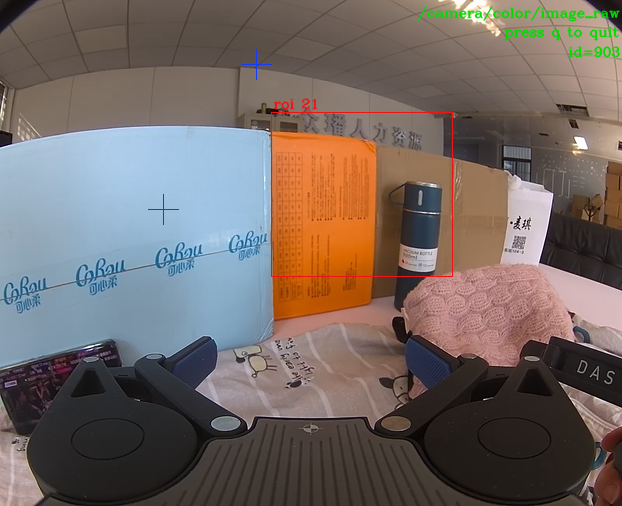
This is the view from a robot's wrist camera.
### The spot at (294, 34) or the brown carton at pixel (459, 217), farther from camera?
That would be the spot at (294, 34).

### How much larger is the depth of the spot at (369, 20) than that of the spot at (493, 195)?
My estimate is 1.483m.

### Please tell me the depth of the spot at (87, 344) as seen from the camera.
Around 0.225m.

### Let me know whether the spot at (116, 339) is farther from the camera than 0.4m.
no

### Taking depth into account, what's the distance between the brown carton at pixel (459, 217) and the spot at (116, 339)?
Somewhere around 0.637m.

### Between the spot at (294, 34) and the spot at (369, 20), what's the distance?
approx 0.858m

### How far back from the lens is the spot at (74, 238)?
It's 0.204m away.

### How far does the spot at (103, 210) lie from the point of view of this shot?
Roughly 0.220m.

